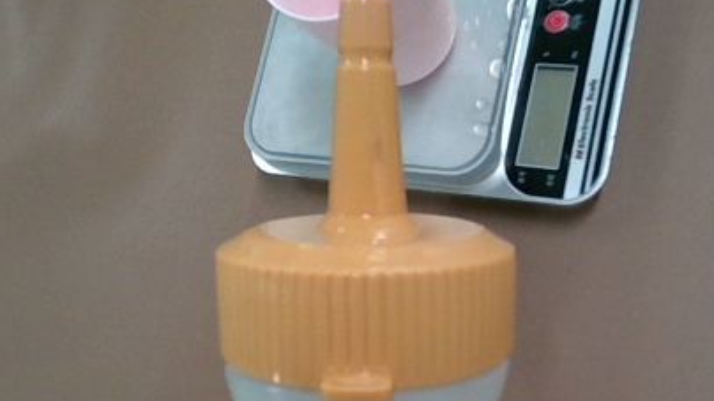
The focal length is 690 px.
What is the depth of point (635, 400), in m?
0.323
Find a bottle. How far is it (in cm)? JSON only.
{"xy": [364, 311], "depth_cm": 9.8}
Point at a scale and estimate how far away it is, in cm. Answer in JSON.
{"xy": [515, 121], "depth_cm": 34.3}
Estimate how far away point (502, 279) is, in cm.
11.0
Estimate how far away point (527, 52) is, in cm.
34.8
